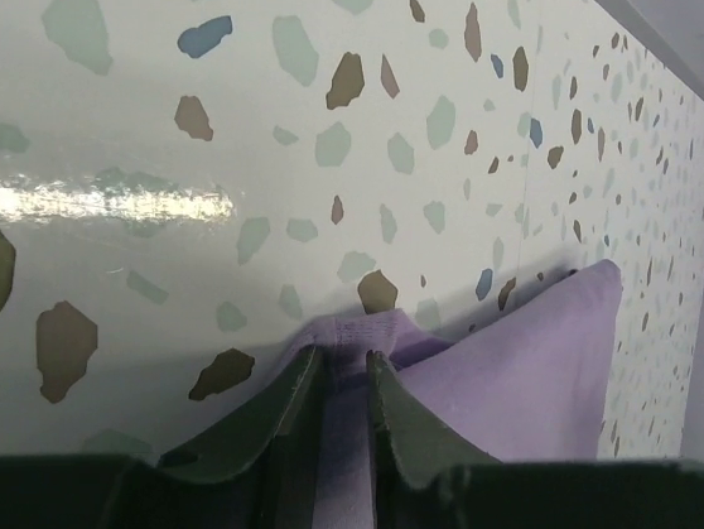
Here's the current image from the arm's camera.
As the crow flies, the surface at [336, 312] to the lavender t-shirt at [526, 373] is 11.1cm.
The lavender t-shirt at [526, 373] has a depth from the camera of 22.1cm.
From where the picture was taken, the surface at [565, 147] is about 26.5cm away.
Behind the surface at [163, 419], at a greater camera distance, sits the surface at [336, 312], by 3.7cm.
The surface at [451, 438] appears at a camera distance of 8.0cm.
